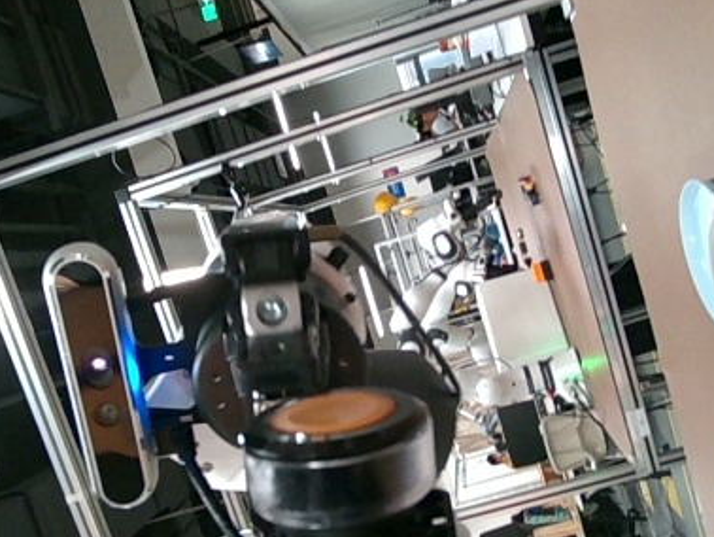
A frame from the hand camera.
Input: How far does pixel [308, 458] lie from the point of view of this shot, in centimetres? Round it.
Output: Approx. 12 centimetres
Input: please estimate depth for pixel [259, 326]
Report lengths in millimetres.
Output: Approx. 260 millimetres
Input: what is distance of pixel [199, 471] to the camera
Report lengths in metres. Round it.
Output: Approx. 0.32 metres
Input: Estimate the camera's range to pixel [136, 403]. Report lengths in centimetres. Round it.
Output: Approx. 29 centimetres
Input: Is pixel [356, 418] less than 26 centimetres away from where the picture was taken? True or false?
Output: True
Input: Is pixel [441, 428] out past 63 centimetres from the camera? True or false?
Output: False
